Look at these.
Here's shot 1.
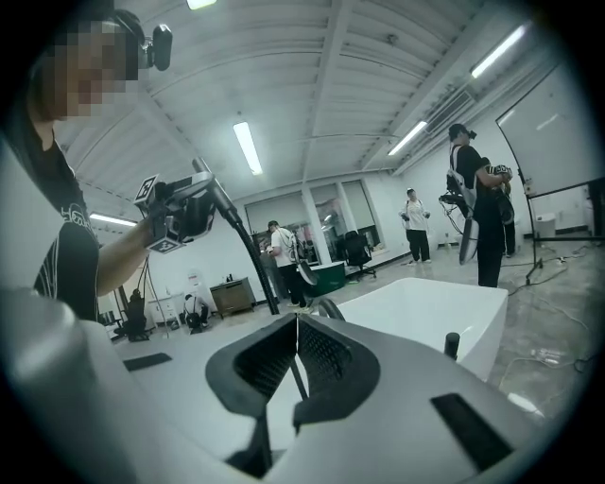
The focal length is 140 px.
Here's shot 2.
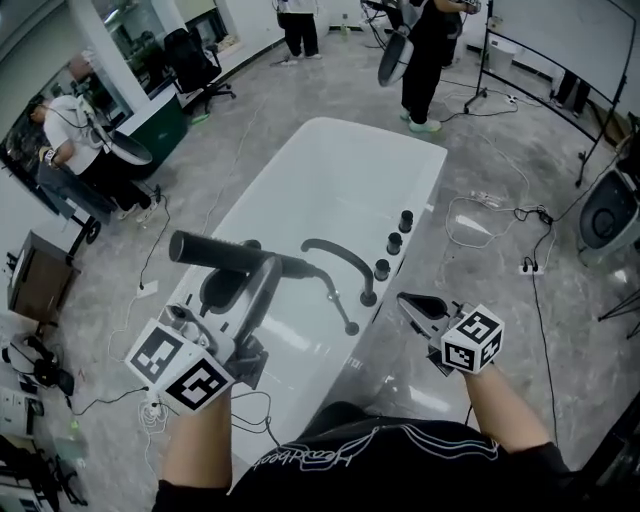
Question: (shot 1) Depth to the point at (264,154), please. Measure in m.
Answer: ~2.23 m.

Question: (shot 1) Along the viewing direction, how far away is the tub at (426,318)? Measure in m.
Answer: ~0.67 m.

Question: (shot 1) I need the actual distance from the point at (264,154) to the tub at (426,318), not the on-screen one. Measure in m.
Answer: ~2.95 m.

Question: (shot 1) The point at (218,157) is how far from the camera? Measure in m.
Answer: ~1.89 m.

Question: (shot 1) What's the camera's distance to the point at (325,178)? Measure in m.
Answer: ~3.54 m.

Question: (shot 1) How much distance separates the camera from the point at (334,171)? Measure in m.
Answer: ~3.39 m.

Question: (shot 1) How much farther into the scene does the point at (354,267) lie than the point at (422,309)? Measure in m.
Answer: ~2.61 m.

